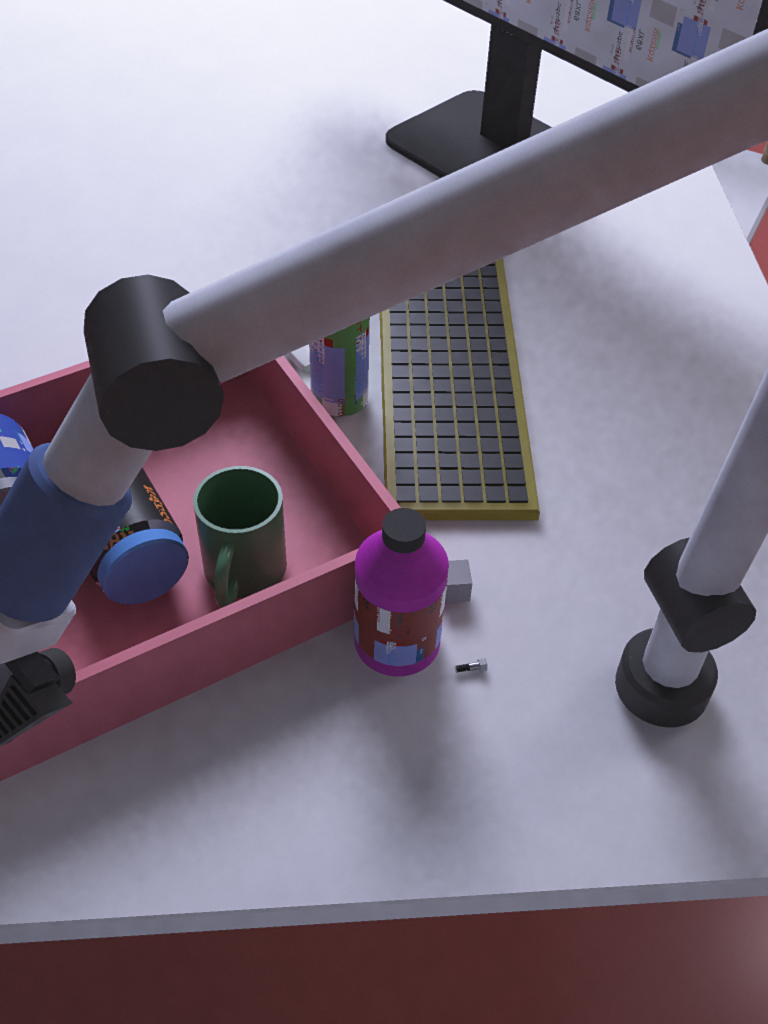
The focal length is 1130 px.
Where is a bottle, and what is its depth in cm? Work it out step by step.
Pixel: (400, 595)
Edges: (355, 591), (445, 593)
Apparent size = √((445 - 355)² + (593 - 591)²) = 90 px
Real size ≈ 6.4 cm
Distance = focal length · real size / apparent size = 1130 · 6.4 / 90 = 80.4 cm
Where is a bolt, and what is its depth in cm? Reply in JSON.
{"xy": [473, 666], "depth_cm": 85.2}
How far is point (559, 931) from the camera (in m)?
1.503
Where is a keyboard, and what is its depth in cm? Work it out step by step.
Pixel: (456, 404)
Edges: (382, 409), (521, 389)
Apparent size = √((521 - 382)² + (409 - 389)²) = 140 px
Real size ≈ 13.2 cm
Distance = focal length · real size / apparent size = 1130 · 13.2 / 140 = 106.5 cm
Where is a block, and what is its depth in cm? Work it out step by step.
Pixel: (458, 582)
Edges: (457, 601), (462, 560)
Apparent size = √((462 - 457)² + (601 - 560)²) = 41 px
Real size ≈ 3.3 cm
Distance = focal length · real size / apparent size = 1130 · 3.3 / 41 = 91.0 cm
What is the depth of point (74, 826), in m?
0.769
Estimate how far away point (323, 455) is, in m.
0.953
